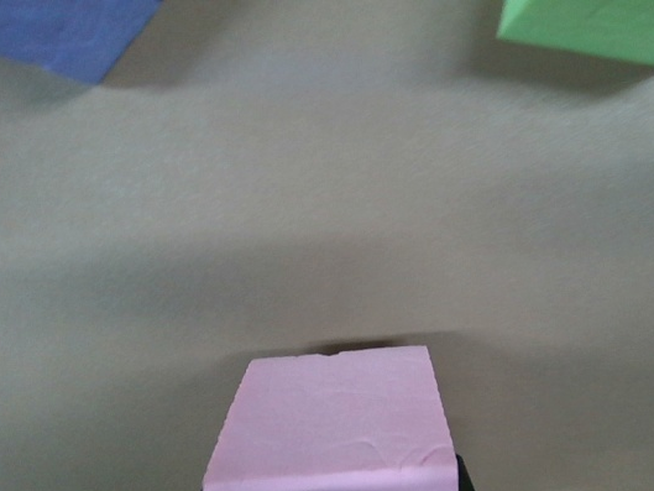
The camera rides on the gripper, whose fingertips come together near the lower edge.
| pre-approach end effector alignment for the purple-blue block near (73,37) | left 8.1 centimeters and up 14.0 centimeters |
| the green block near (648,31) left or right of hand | right |
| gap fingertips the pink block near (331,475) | 5.6 centimeters |
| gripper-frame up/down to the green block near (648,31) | up 13.7 centimeters |
